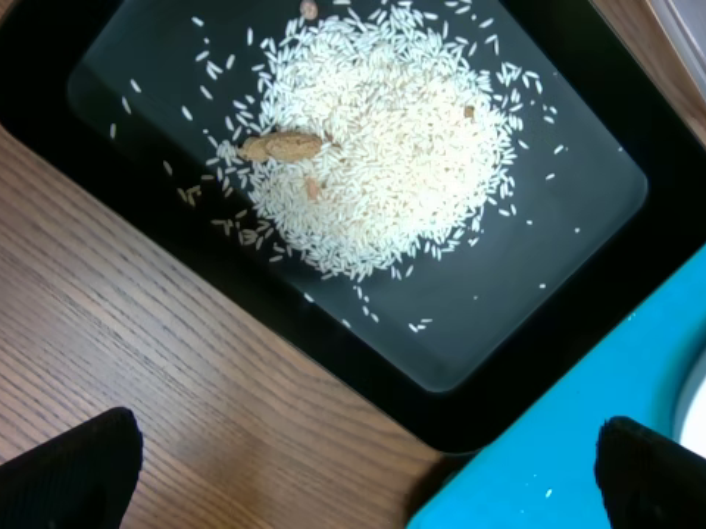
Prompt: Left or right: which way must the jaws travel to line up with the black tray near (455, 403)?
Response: right

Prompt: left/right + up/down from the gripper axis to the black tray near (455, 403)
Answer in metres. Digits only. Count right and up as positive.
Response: (0.048, -0.116)

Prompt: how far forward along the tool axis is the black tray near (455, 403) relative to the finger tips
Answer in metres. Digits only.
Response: 0.137

